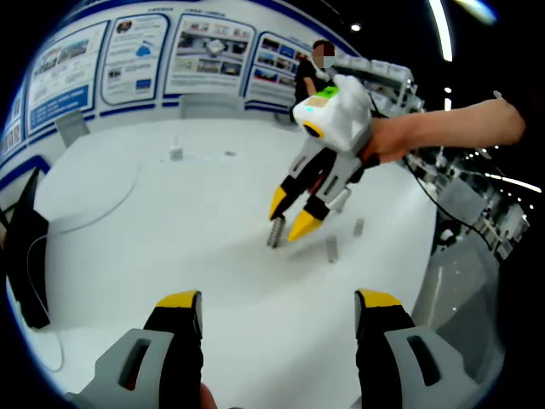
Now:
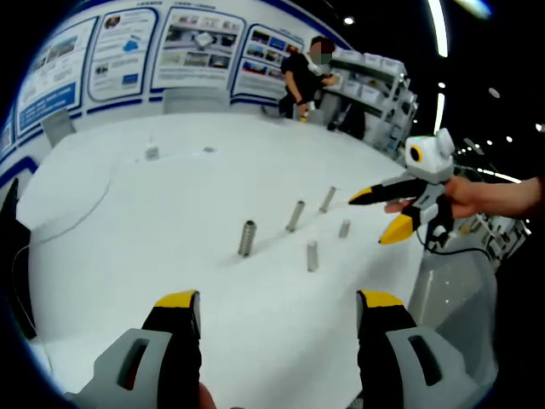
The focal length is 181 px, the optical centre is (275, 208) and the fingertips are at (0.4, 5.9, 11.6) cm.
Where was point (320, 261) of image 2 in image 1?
[335, 257]
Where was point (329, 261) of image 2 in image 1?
[342, 258]
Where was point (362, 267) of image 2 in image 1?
[374, 264]
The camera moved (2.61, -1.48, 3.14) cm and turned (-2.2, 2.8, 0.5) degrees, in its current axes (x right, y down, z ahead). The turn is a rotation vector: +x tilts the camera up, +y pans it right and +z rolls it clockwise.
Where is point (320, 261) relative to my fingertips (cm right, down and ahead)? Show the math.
Same point in image 1: (335, 257)
Lens distortion: too large to triangulate
Estimated depth ≈ 26.7 cm
Right of the camera ≈ 7.1 cm
Down from the camera ≈ 8.2 cm
Offset = (right, down, depth) - fingertips = (7.1, 8.2, 26.7) - (0.4, 5.9, 11.6) = (6.7, 2.3, 15.1) cm
Between the fingers? no
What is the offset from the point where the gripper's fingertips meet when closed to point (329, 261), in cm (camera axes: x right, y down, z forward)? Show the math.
Same point in image 1: (342, 258)
Lens distortion: too large to triangulate
Estimated depth ≈ 27.1 cm
Right of the camera ≈ 8.5 cm
Down from the camera ≈ 8.3 cm
Offset = (right, down, depth) - fingertips = (8.5, 8.3, 27.1) - (0.4, 5.9, 11.6) = (8.1, 2.4, 15.5) cm
Between the fingers? no
